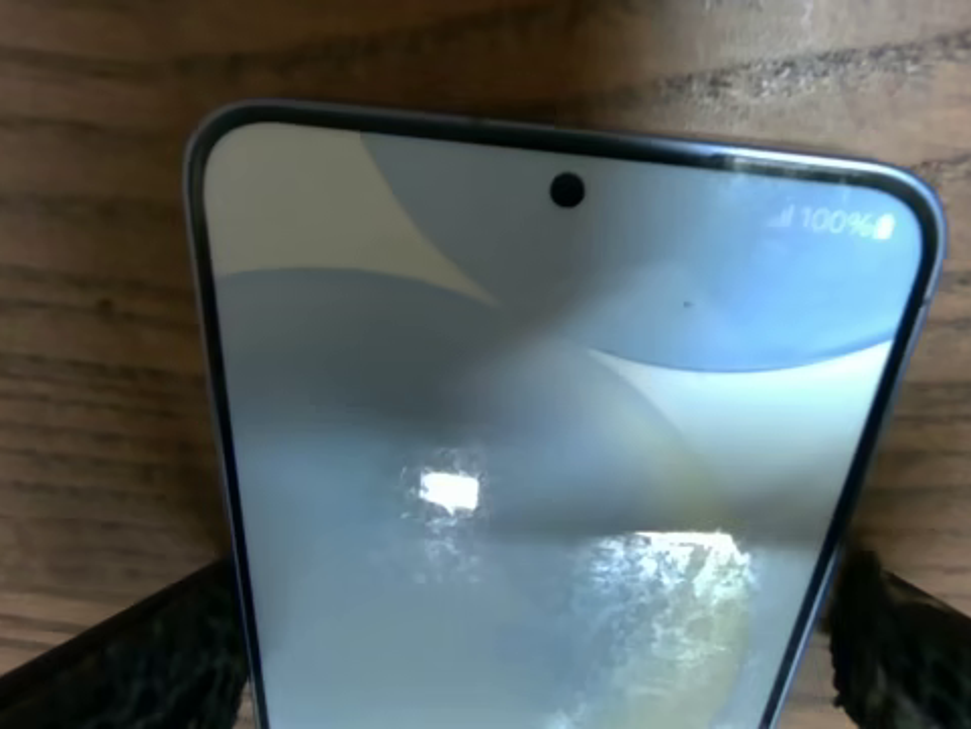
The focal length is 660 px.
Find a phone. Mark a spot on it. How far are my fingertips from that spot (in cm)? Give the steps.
Where the fingertips would meet: at (549, 598), depth ≈ 9.5 cm
Phone: at (561, 331), depth ≈ 7.3 cm
Ahead = object depth − fingertip depth = 7.3 − 9.5 = -2.2 cm
Right of the fingertips ≈ 0.2 cm
Down from the fingertips ≈ -3.8 cm
Straight-line distance = √(ahead² + right² + down²) = √((-2.2)² + 0.2² + (-3.8)²) = 4.4 cm
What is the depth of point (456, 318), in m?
0.073
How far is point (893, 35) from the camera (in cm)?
6.6
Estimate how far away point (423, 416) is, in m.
0.078
